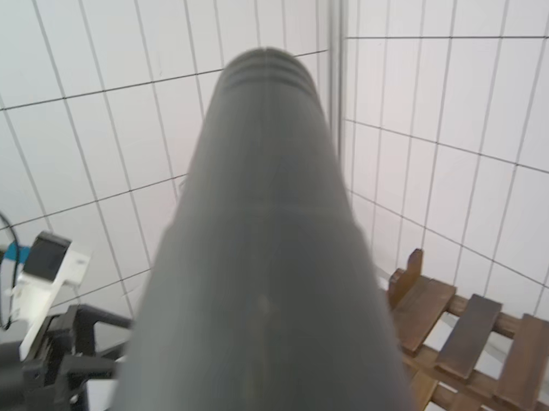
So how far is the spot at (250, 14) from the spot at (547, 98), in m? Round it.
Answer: around 0.50 metres
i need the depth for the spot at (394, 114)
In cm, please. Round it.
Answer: around 73 centimetres
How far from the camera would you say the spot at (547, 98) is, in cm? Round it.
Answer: around 50 centimetres
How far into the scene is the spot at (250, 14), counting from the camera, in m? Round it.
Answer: around 0.70 metres
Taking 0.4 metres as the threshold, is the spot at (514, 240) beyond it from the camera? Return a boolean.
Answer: true
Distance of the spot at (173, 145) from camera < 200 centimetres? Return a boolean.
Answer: true
